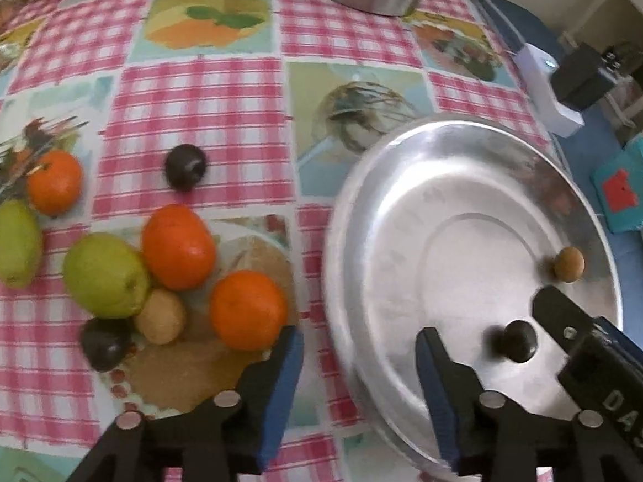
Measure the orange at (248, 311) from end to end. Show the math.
True size ≈ 3.5 cm
Opposite edges: (248, 270), (248, 350)
Size in the image = 350 - 270 = 80 px
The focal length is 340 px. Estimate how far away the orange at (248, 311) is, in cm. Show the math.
Depth = focal length × true size / size in the image = 340 × 3.5 / 80 = 14.9 cm
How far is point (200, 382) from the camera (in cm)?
14.5
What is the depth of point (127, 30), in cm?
19.1
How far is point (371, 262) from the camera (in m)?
0.190
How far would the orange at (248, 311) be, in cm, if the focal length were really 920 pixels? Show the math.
Depth = focal length × true size / size in the image = 920 × 3.5 / 80 = 40.2 cm
